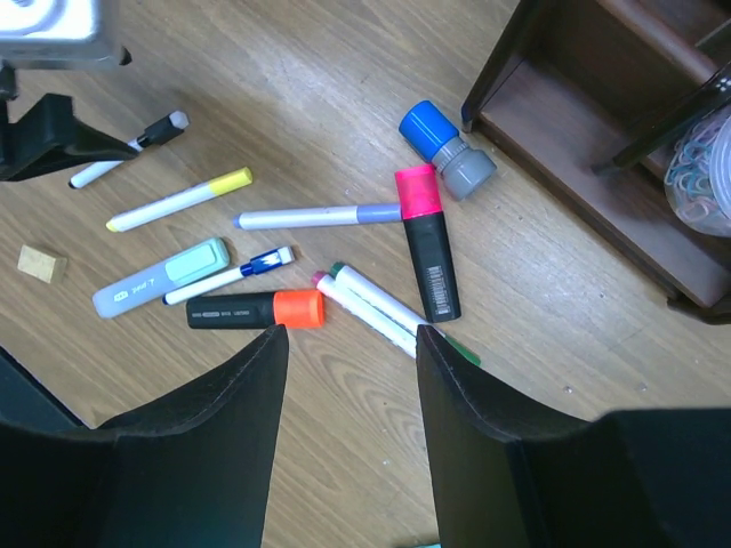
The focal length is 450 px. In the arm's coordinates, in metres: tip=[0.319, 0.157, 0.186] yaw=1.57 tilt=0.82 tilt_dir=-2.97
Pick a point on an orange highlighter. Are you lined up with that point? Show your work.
Orange highlighter: at (292, 308)
Spot straight below the gripper: (403, 287)
Gap right in the image ≈ -0.077 m
Gap up in the image ≈ -0.014 m
Image right, in the arm's axes = (cos(yaw), sin(yaw)) = (cos(1.57), sin(1.57)) = (0.001, 1.000)
Image up, in the arm's axes = (-sin(yaw), cos(yaw)) = (-1.000, 0.001)
Move = gap right × image right + gap up × image up = -0.077 × (0.001, 1.000) + (-0.014) × (-1.000, 0.001) = (0.014, -0.077) m
Goal = tip + move = (0.319, 0.157) + (0.014, -0.077) = (0.333, 0.080) m
Distance to move = √(0.014² + (-0.077)²) = 0.078 m
Lined up (within 0.02 m)? 0.078 ≥ 0.02, so no
